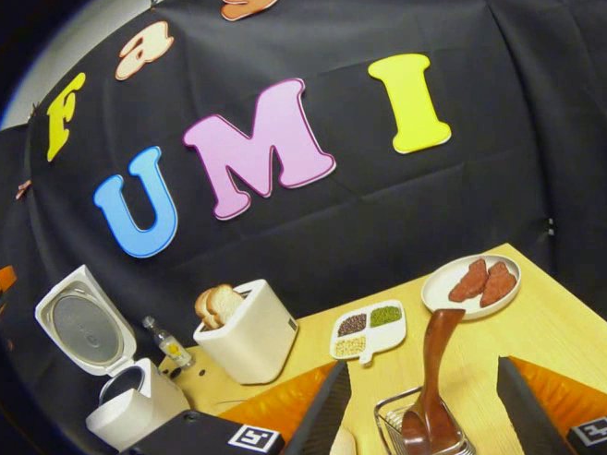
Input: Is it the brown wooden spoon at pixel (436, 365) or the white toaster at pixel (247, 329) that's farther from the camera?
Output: the white toaster
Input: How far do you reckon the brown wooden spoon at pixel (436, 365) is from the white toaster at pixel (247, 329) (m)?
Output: roughly 0.394 meters
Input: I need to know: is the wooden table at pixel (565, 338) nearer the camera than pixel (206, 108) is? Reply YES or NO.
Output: YES
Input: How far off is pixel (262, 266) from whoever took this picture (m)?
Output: roughly 0.819 meters
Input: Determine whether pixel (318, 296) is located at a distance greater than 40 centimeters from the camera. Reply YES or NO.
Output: YES
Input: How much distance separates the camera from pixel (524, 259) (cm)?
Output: roughly 46.7 centimeters
